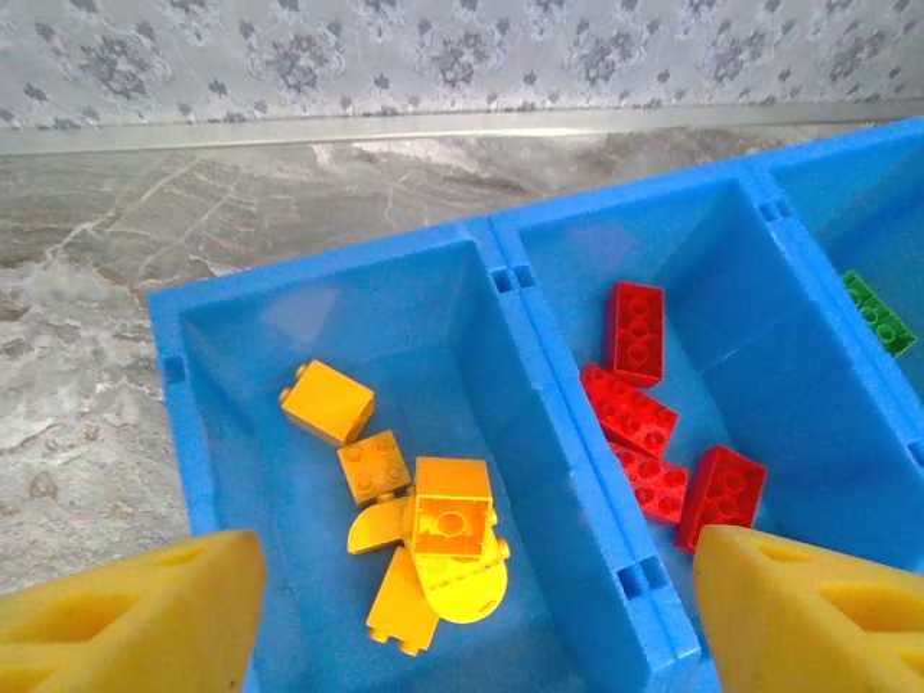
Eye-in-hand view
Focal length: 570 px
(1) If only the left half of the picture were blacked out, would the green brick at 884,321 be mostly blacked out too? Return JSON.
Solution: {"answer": "no"}
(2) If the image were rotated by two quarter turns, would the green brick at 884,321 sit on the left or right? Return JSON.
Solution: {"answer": "left"}
